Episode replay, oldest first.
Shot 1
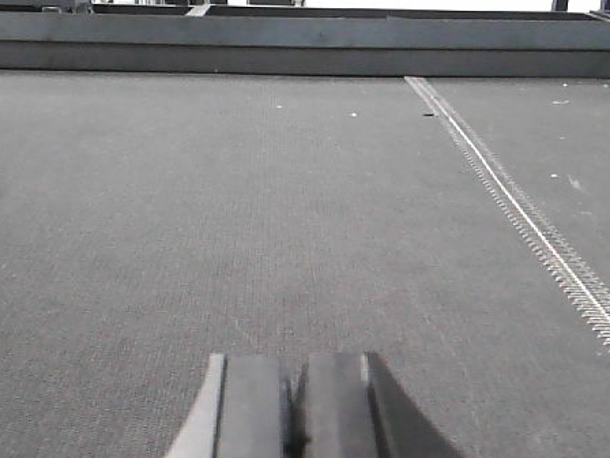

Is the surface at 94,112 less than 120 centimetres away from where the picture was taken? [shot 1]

yes

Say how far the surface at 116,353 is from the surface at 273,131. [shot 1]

42.1 centimetres

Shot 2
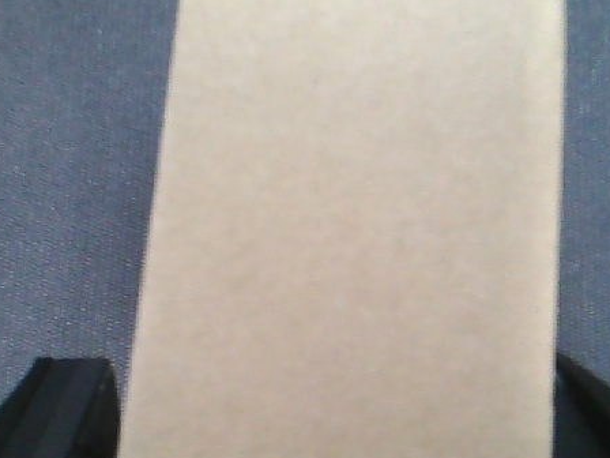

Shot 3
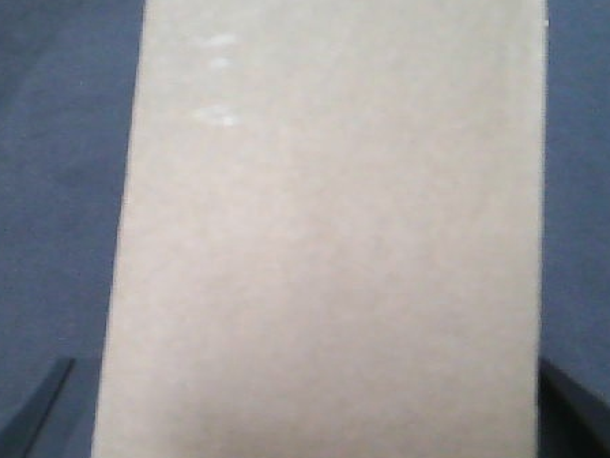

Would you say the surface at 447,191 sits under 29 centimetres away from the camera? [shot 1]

no

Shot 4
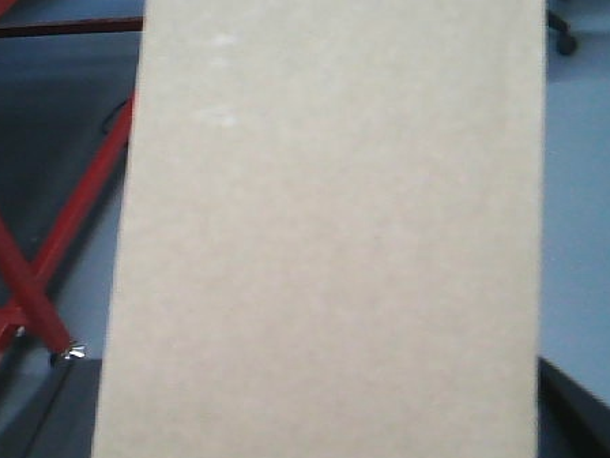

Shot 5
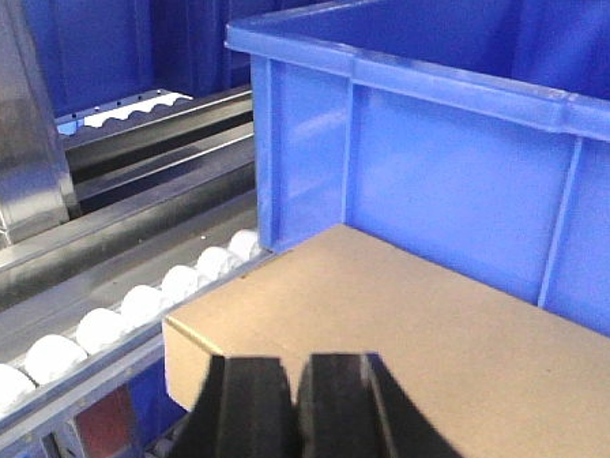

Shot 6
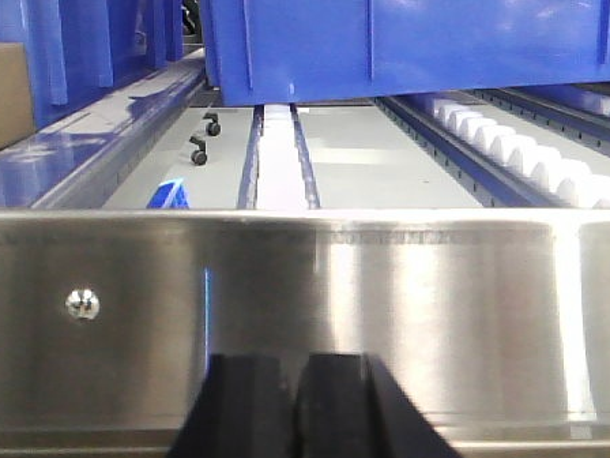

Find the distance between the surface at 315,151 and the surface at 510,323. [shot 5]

17.0 centimetres

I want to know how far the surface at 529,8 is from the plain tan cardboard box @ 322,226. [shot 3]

3.6 centimetres

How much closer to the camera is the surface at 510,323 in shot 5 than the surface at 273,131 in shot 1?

37.6 centimetres

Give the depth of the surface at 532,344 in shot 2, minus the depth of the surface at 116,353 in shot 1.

-28.9 centimetres

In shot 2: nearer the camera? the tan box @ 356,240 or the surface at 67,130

the tan box @ 356,240

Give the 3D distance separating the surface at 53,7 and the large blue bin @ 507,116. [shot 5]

54.4 centimetres

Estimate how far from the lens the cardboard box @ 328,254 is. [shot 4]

8.1 centimetres

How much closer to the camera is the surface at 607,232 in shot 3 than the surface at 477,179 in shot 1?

9.6 centimetres

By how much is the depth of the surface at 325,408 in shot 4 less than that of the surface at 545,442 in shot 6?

12.8 centimetres

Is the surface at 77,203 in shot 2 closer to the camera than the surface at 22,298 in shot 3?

yes

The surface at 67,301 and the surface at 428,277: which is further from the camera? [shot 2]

the surface at 67,301

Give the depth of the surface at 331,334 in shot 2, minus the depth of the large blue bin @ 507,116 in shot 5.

-26.1 centimetres

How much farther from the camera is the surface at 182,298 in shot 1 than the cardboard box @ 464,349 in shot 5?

7.2 centimetres

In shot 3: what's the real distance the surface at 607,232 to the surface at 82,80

60.0 centimetres

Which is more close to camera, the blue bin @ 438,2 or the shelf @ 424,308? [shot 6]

the shelf

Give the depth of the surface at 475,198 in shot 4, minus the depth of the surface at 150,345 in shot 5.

-34.9 centimetres

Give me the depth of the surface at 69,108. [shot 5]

77.9 centimetres

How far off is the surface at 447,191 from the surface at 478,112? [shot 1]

27.2 centimetres

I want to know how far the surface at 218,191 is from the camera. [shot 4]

8.2 centimetres

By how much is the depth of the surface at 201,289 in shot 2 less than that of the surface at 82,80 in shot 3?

72.9 centimetres

